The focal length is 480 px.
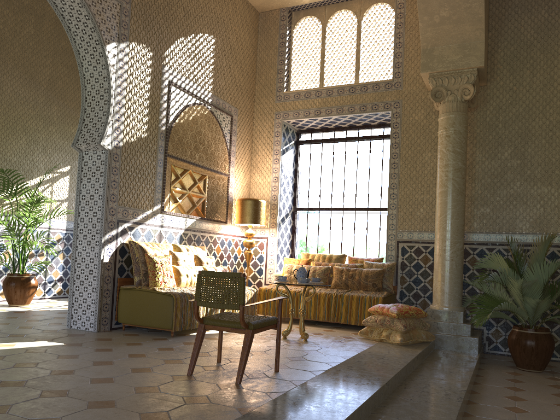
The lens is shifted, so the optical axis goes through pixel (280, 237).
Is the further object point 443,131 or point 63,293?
point 63,293

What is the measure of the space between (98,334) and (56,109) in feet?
26.4

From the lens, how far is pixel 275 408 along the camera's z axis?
4.46m

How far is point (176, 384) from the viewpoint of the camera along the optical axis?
511cm

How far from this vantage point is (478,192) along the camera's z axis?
10.4 metres

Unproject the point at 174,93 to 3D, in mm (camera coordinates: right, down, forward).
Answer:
(-2155, -2918, 9862)

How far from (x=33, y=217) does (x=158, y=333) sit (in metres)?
5.26

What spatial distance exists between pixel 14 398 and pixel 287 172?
942cm

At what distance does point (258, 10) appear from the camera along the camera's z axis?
1289 centimetres

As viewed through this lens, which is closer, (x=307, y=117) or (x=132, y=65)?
(x=132, y=65)

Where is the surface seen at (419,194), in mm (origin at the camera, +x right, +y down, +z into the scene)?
(3136, -948, 10910)

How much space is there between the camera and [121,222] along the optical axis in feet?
28.2

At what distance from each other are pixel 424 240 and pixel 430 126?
258 cm

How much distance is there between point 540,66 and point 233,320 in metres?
8.65

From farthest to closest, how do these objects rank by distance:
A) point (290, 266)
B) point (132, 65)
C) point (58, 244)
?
point (58, 244)
point (290, 266)
point (132, 65)

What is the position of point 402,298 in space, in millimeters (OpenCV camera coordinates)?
(2767, 1393, 10913)

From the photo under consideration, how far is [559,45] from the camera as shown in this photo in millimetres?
9899

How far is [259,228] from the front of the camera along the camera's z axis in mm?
12596

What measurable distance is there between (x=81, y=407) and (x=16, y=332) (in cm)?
438

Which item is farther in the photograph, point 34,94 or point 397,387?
point 34,94

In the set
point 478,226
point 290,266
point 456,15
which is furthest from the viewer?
point 290,266

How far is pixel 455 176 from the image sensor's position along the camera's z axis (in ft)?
31.9

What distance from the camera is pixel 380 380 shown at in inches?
228
